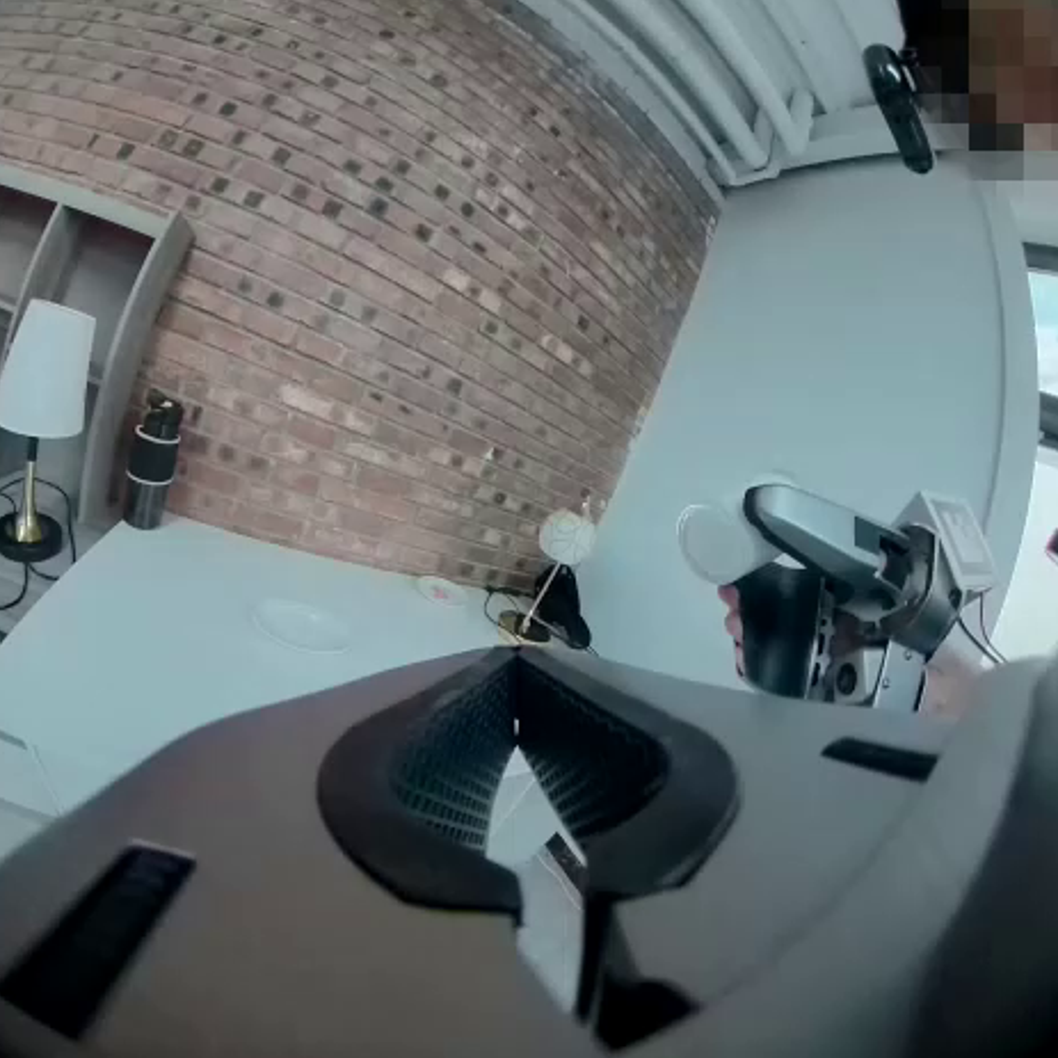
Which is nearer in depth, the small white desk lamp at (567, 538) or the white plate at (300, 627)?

white plate

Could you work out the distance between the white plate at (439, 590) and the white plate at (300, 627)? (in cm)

42

